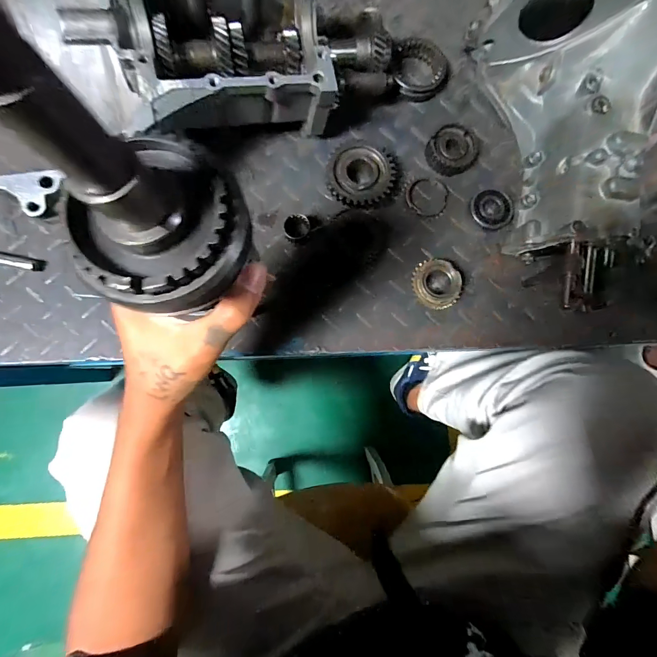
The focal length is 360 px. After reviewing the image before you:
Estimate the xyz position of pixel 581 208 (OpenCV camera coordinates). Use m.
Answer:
(0.255, -0.121, 0.362)

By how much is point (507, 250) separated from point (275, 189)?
0.919 ft

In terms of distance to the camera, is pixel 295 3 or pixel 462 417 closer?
pixel 295 3

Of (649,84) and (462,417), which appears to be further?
(462,417)

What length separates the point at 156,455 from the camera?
0.264 metres

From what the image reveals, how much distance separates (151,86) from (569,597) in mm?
652

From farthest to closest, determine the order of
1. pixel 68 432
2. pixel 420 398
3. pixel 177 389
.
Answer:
pixel 420 398, pixel 68 432, pixel 177 389

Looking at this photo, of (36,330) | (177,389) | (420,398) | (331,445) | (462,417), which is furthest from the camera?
(331,445)

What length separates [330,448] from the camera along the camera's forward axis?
3.451 ft

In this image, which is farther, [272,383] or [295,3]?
[272,383]

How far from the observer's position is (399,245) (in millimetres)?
421

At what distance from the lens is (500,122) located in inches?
17.17

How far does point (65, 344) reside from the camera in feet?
1.259

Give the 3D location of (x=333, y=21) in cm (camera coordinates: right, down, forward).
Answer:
(0.7, -39.9, 46.5)

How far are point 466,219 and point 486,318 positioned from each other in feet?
0.394

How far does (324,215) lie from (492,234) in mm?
200

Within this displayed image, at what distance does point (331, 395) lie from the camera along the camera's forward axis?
1.062 meters

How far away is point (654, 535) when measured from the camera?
36.5 cm

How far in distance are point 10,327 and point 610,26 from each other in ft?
2.224

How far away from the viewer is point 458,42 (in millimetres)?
455

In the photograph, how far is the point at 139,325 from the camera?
0.732 feet

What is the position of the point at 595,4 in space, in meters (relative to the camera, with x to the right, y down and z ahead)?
(0.256, -0.311, 0.343)

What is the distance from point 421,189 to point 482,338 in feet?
0.624
